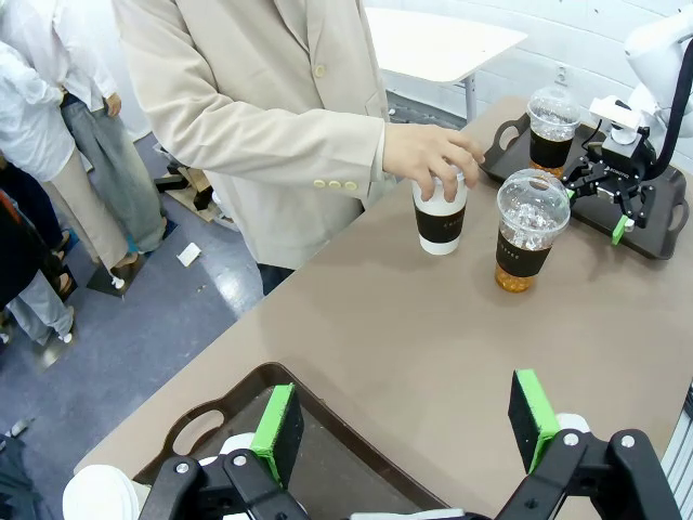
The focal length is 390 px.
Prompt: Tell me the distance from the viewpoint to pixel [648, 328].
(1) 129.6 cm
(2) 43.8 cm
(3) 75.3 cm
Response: (2) 43.8 cm

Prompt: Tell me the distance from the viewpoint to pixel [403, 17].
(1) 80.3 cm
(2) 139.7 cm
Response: (2) 139.7 cm

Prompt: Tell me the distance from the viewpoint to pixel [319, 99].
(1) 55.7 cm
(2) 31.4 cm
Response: (1) 55.7 cm

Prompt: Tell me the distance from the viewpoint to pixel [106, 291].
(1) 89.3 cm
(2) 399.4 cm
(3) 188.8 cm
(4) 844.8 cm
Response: (3) 188.8 cm

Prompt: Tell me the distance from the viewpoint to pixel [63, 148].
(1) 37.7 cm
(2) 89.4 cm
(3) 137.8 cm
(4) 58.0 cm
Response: (3) 137.8 cm

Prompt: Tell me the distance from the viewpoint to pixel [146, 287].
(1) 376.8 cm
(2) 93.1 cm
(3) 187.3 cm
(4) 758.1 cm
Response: (3) 187.3 cm

